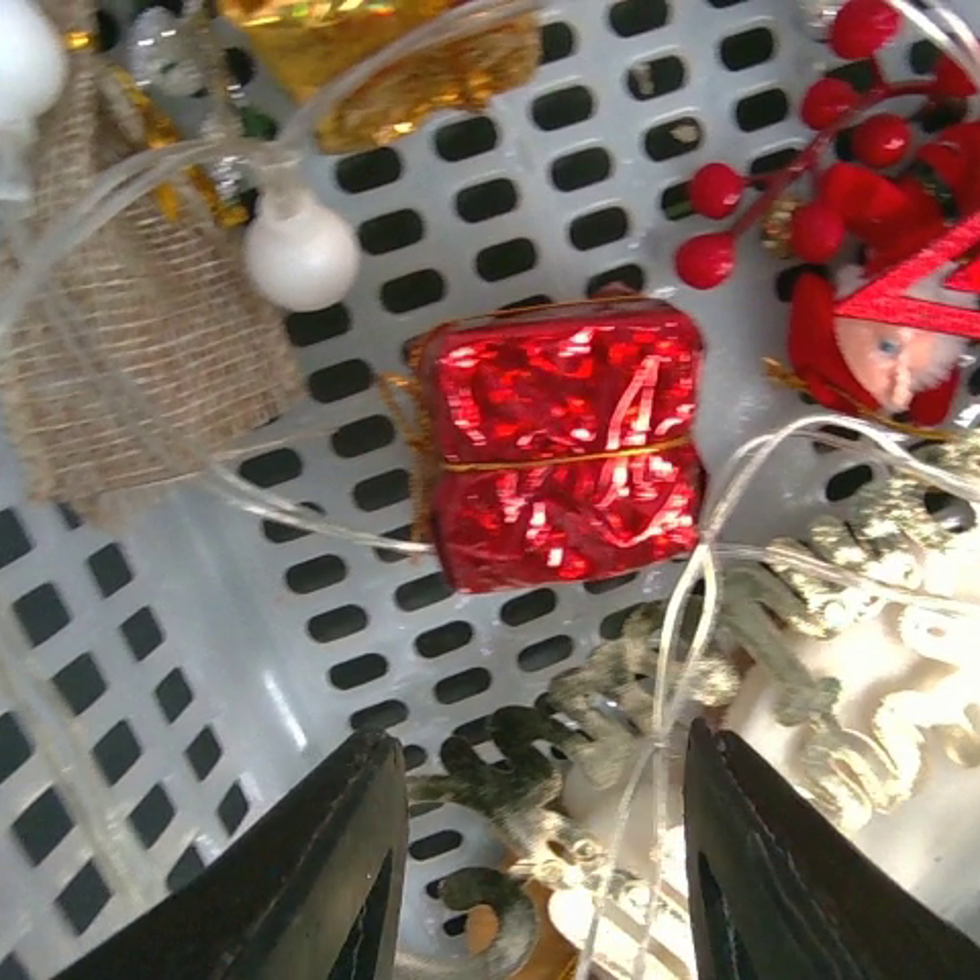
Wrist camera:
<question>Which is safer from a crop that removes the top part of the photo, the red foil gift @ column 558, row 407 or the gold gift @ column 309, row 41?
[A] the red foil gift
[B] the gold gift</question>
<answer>A</answer>
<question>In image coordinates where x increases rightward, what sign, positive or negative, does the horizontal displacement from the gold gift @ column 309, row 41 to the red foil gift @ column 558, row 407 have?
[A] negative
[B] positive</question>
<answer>B</answer>
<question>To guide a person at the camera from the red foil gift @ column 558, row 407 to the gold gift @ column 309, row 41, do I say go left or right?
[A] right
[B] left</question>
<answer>B</answer>
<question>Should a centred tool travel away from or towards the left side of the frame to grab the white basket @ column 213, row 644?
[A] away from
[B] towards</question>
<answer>B</answer>
